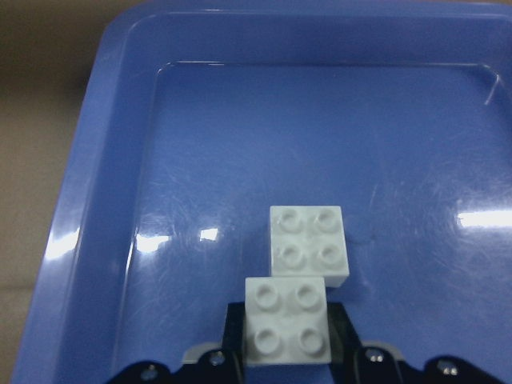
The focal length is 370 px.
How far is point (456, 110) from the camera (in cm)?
22.1
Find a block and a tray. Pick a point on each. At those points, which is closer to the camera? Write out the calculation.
Block: pixel (286, 331), depth ≈ 14.0 cm
Tray: pixel (228, 110), depth ≈ 21.8 cm
Comparison: 14.0 < 21.8
Closer: block
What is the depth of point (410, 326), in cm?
16.1
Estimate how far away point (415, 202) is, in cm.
19.0
